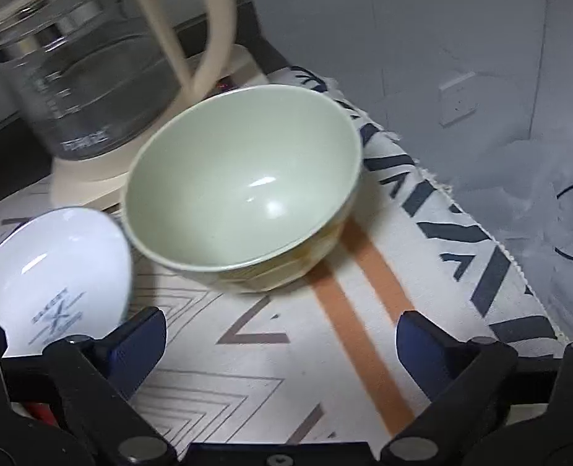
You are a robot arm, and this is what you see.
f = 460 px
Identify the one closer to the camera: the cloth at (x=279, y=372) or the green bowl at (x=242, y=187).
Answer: The cloth
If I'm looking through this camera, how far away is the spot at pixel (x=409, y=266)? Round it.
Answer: 11 in
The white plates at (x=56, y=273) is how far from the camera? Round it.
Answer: 14 in
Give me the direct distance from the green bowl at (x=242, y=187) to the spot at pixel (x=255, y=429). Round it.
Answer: 7 in
